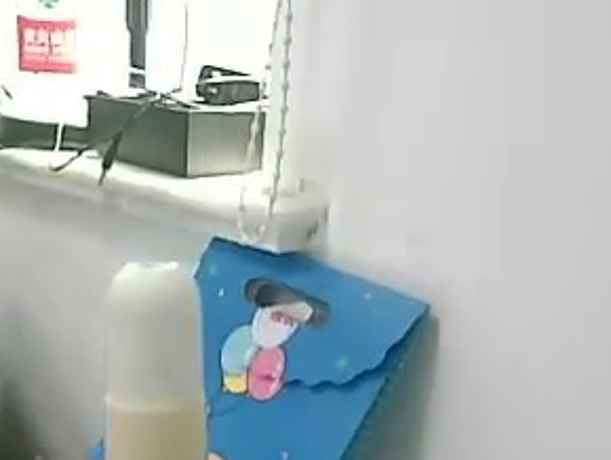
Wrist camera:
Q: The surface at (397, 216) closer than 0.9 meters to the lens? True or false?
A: True.
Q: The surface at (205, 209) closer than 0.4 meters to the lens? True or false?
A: False.
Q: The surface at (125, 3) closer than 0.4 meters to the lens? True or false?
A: False.
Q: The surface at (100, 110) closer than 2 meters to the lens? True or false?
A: True.
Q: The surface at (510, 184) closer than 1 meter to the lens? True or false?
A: True.
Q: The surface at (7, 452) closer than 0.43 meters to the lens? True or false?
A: False.
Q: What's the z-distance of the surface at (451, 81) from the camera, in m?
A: Maybe 0.522 meters.
